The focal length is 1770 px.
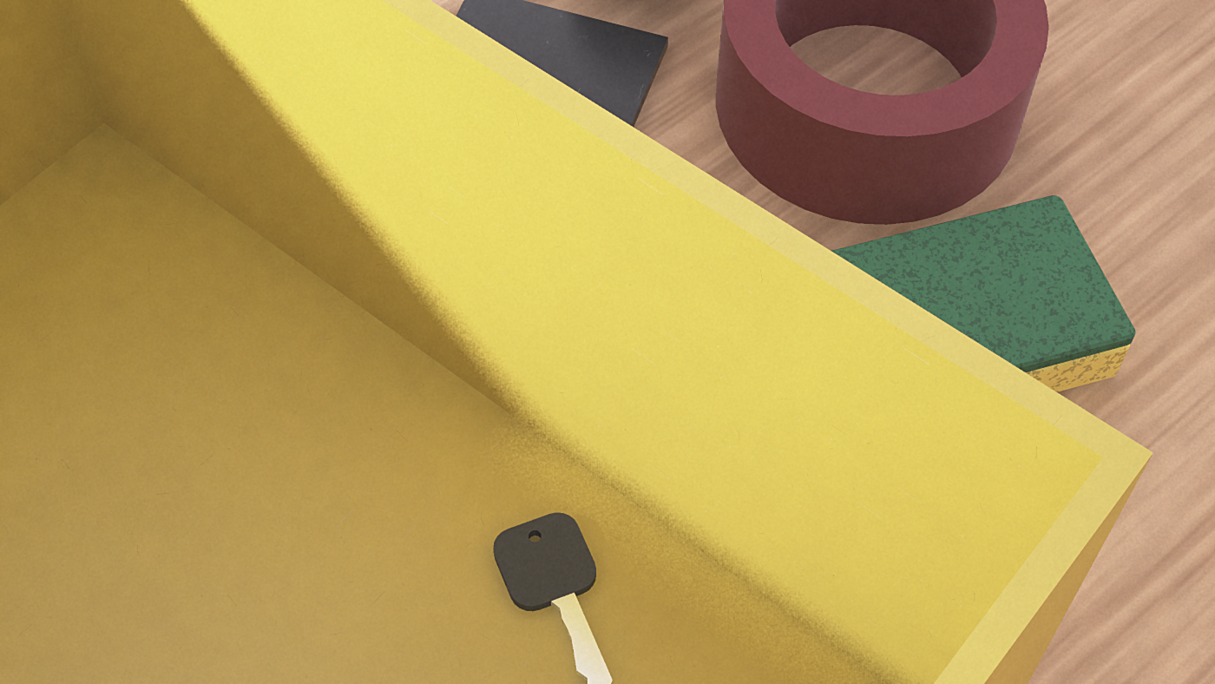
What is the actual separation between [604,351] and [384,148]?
0.277ft

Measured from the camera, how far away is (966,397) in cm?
39.2

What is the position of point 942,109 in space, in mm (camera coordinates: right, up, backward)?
(111, 76, -584)

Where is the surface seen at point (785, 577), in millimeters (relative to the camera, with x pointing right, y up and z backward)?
(52, -69, -519)

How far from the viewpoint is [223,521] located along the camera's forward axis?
0.55m

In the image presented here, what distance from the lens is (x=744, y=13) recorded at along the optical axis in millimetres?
607

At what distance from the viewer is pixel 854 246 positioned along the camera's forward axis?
1.905 ft

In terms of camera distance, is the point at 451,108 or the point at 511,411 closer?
the point at 451,108

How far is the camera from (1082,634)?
0.54m

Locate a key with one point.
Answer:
(554, 581)

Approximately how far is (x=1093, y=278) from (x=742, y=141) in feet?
0.43

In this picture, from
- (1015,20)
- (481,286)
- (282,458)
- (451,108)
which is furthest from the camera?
(1015,20)

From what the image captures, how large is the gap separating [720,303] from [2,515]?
253 mm

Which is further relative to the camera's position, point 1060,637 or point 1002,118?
point 1002,118

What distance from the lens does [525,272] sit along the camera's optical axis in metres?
0.49

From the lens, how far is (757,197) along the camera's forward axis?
62.4cm

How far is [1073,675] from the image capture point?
20.79 inches

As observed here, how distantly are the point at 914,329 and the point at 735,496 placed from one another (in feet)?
0.41
